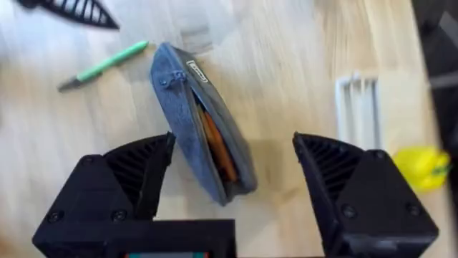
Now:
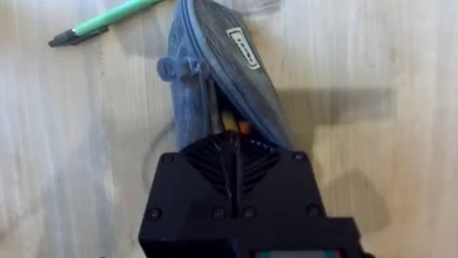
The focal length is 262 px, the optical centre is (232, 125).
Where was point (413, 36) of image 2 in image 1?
[287, 54]
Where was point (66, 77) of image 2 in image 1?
[72, 110]
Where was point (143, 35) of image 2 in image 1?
[128, 74]
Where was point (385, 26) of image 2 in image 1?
[272, 51]
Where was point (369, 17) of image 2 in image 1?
[263, 47]
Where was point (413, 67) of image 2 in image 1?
[292, 70]
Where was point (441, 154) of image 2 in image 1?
[317, 114]
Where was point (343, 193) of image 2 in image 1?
[273, 148]
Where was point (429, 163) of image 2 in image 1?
[313, 120]
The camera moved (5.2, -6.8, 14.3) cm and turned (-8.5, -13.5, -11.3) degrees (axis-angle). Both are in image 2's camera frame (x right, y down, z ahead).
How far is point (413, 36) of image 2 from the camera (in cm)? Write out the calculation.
Same point in image 1: (287, 54)
Lens distortion: small
With the camera's turn undone = (287, 54) rotated by (8.5, 13.5, 11.3) degrees = (381, 22)
Shift in x = 381 − 413 = -32 px
Pixels from centre = 381 − 232 = 149 px
Depth = (focal length × move right − pixels from centre × move ahead) / shift = (262 × 5.2 − 149 × 14.3) / (-32) = (1362.4 − 2130.7) / (-32) = -768.3 / (-32) = 24.0 cm
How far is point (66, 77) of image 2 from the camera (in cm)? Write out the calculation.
Same point in image 1: (72, 110)
Lens distortion: small
With the camera's turn undone = (72, 110) rotated by (8.5, 13.5, 11.3) degrees = (153, 51)
Shift in x = 153 − 66 = 87 px
Pixels from centre = 153 − 232 = -79 px
Depth = (focal length × move right − pixels from centre × move ahead) / shift = (262 × 5.2 − (-79) × 14.3) / 87 = (1362.4 − (-1129.7)) / 87 = 2492.1 / 87 = 28.6 cm
